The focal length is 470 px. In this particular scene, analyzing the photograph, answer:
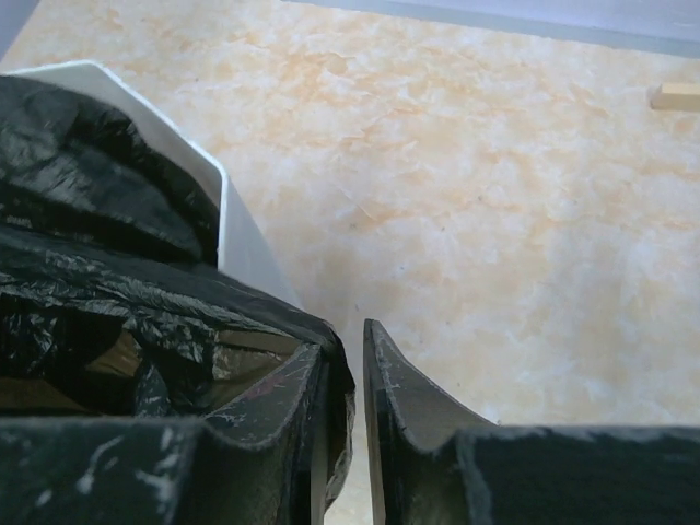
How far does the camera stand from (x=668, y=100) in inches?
17.19

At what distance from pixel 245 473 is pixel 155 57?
0.656m

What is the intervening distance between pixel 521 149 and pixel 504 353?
203 mm

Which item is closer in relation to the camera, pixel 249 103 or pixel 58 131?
pixel 58 131

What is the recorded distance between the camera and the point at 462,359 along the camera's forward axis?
40.8 centimetres

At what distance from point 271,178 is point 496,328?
0.272m

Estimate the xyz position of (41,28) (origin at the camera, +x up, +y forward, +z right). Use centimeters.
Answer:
(31.9, 65.1, -42.2)

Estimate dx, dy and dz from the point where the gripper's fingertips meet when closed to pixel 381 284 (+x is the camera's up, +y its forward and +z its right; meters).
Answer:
(0.000, 0.294, 0.030)

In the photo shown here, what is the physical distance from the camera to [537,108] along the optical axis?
47.5 centimetres

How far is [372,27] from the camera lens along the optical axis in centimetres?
54.7

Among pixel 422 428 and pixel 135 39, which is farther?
pixel 135 39

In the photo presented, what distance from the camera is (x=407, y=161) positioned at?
1.580 feet

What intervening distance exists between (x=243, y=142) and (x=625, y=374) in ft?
1.429

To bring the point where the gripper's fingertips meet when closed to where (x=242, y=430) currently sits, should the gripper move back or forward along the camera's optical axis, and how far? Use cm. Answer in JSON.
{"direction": "back", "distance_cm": 8.0}

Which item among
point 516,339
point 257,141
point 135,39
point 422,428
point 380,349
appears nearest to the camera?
point 422,428

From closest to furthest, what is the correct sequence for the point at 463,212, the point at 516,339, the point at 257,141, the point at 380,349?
the point at 380,349 < the point at 516,339 < the point at 463,212 < the point at 257,141

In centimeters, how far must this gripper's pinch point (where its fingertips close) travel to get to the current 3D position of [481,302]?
29.7

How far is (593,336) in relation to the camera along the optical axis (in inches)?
15.51

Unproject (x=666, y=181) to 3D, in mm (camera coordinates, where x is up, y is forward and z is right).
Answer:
(75, 426, 293)

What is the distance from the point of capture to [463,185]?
0.461 m

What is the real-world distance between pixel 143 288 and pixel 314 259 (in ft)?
1.084

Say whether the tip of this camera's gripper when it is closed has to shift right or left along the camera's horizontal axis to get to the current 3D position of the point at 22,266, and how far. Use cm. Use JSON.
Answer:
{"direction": "left", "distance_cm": 9.3}

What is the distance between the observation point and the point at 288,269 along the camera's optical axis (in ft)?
1.525

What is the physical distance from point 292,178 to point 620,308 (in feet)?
1.098

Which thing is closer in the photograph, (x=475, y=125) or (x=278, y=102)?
(x=475, y=125)

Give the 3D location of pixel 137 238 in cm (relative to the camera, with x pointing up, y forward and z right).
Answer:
(0.7, 15.1, -6.7)

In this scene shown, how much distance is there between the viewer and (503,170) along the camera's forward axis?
18.08 inches
